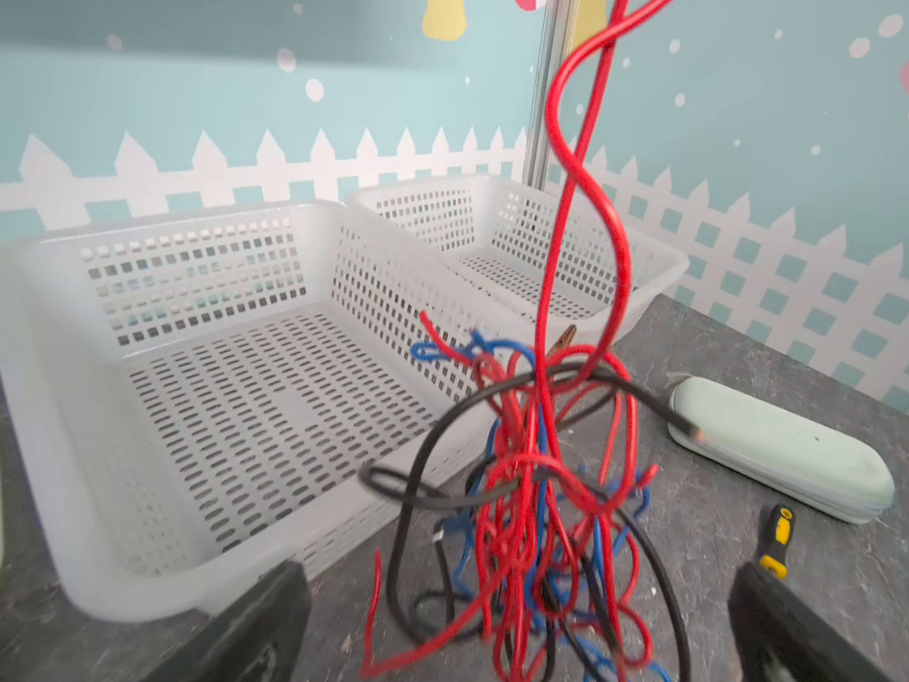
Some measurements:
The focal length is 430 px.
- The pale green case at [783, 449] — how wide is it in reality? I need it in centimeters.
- 7 centimeters
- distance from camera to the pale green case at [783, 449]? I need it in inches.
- 14 inches
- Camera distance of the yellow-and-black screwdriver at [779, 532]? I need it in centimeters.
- 33 centimeters
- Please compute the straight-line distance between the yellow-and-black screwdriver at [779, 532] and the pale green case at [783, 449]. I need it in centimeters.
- 7 centimeters
